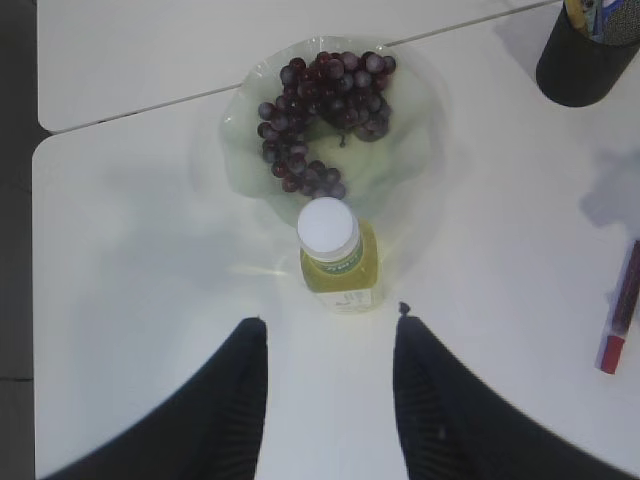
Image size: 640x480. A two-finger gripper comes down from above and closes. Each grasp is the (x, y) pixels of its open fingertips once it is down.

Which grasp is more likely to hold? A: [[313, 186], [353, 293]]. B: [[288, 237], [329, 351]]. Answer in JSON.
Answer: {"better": "A", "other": "slips"}

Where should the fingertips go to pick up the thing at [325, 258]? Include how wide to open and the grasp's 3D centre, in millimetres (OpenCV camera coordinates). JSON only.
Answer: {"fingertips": [[293, 261], [373, 222]], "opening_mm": 62, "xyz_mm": [9, 13, 341]}

